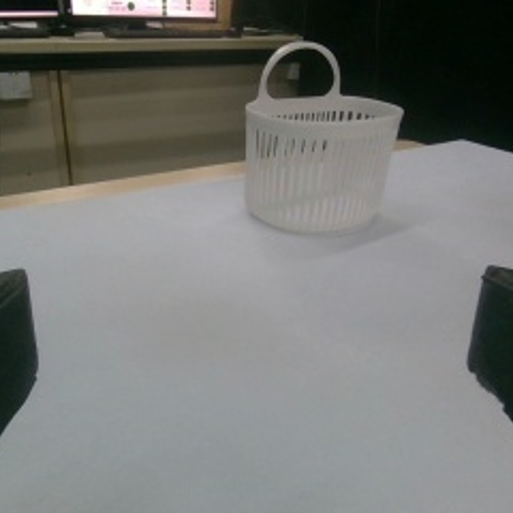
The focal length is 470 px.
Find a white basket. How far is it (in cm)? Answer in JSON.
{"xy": [319, 140], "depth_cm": 34.2}
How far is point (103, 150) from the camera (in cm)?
157.5
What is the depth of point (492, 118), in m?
1.084
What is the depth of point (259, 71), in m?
1.711
